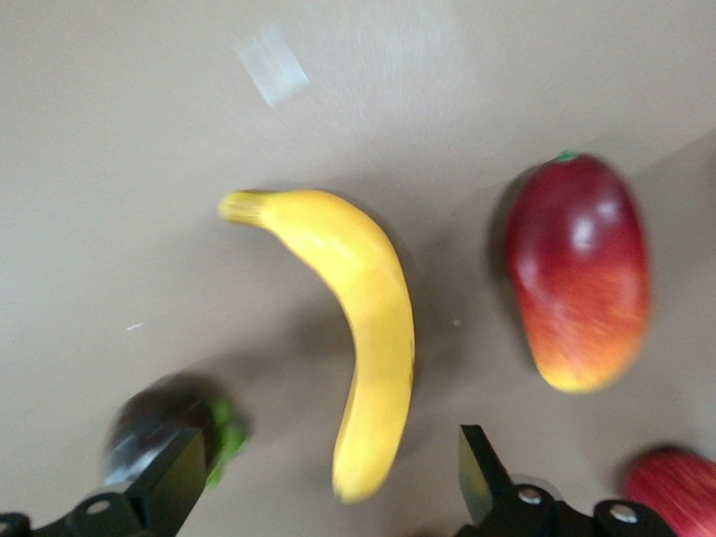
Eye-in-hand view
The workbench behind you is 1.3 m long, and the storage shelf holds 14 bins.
How far is it, along the gripper's heading, from the fingertips to the banana @ (369, 324)?
55 millimeters

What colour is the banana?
The banana is yellow.

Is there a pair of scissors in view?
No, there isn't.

Does the banana @ (369, 324) lie on the left-hand or right-hand side of the gripper?
right

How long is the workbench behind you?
The workbench behind you is 1.3 m long.

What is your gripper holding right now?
Nothing

